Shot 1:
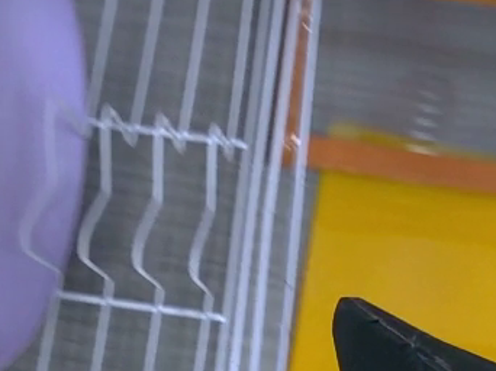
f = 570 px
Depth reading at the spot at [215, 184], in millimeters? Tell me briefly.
Approximately 377 millimeters.

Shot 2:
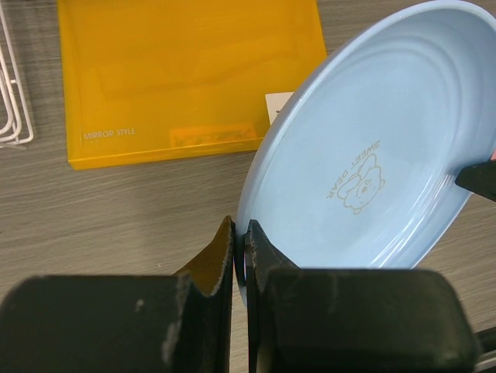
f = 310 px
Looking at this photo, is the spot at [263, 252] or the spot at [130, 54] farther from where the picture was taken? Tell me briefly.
I'd go with the spot at [130, 54].

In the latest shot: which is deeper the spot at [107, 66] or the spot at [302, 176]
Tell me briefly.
The spot at [107, 66] is more distant.

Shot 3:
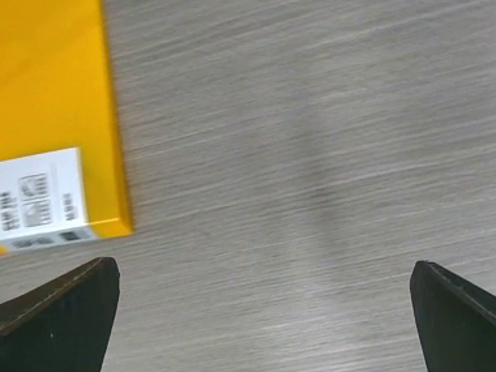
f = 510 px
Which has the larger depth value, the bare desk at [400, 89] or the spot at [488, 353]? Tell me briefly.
The bare desk at [400, 89] lies farther out.

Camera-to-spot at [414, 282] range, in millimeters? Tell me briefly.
147 millimeters.

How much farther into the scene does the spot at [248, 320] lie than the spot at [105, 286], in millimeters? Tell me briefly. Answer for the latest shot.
Approximately 190 millimeters.

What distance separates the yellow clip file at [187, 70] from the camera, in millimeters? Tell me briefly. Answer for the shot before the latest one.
The depth is 349 millimeters.

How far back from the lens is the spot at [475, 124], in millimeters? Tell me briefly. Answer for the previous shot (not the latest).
Looks like 192 millimeters.

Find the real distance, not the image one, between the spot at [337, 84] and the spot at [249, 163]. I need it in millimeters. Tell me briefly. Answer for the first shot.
They're about 85 millimeters apart.

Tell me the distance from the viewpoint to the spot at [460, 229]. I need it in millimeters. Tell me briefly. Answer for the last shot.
I'd estimate 305 millimeters.

